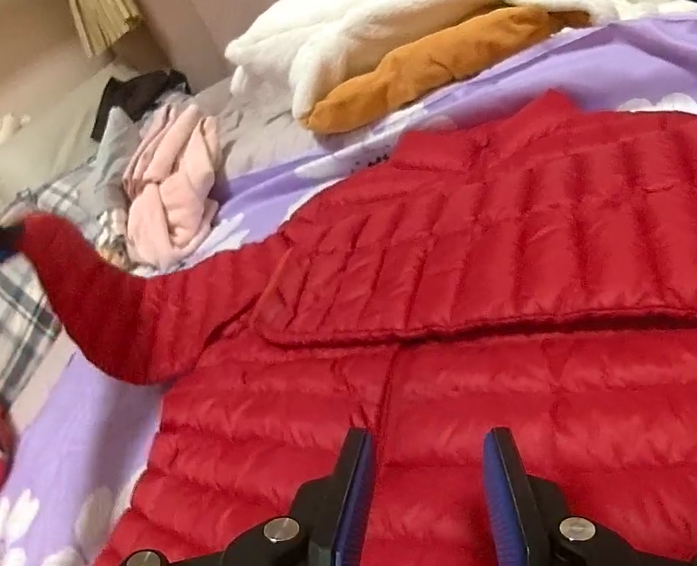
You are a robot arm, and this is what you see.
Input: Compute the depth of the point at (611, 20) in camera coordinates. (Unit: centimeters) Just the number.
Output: 34.9
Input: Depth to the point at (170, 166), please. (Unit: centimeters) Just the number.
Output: 70.7
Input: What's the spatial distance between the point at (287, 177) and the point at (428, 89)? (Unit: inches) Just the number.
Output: 8.9
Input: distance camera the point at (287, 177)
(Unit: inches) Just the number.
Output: 24.5
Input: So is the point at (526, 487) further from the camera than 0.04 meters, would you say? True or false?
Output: True.
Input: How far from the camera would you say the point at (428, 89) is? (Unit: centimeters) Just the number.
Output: 48.2
